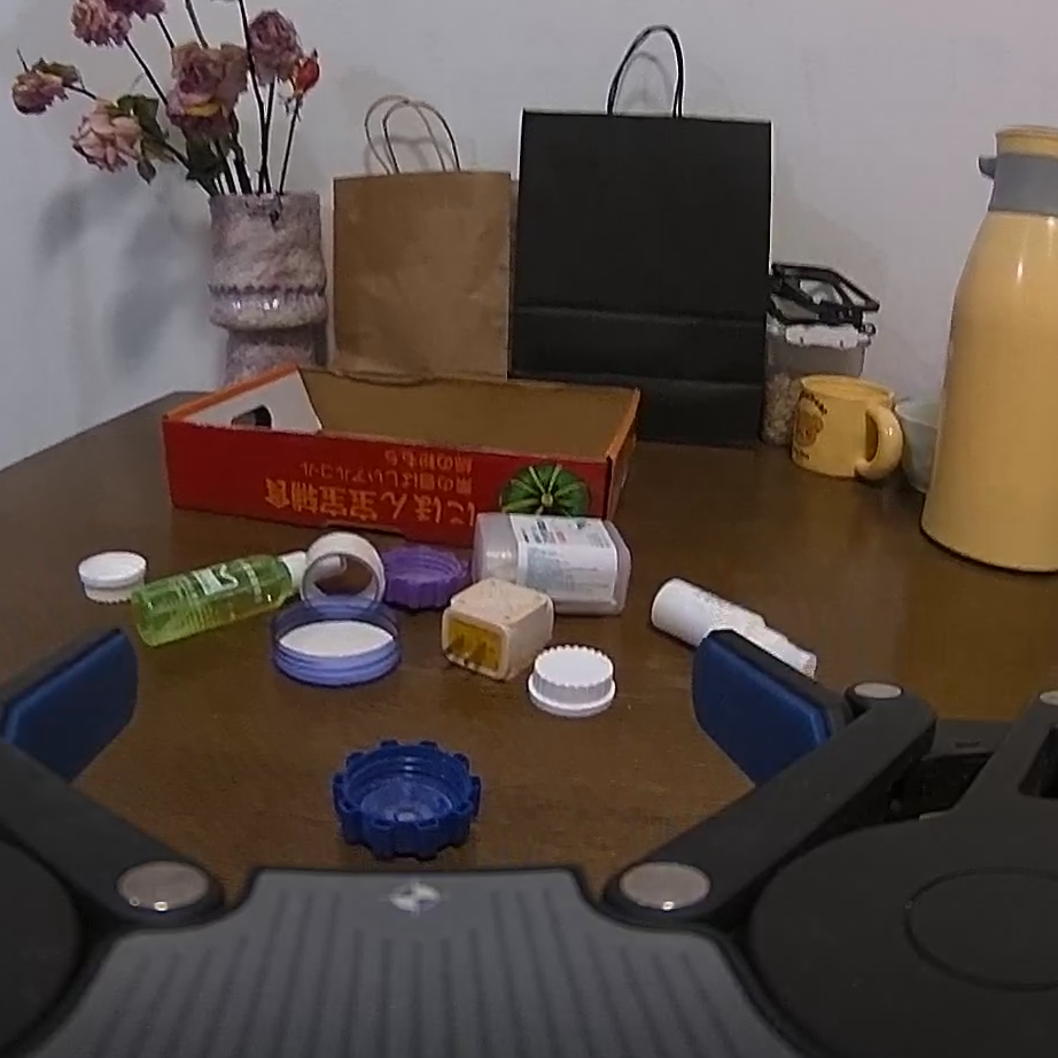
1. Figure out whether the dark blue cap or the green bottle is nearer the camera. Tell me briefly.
The dark blue cap is nearer.
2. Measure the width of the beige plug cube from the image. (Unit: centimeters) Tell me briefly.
About 5.4 cm.
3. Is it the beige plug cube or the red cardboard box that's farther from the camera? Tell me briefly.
The red cardboard box, it's more distant.
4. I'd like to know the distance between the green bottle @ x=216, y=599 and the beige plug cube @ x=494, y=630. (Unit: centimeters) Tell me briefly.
It's about 14.8 cm.
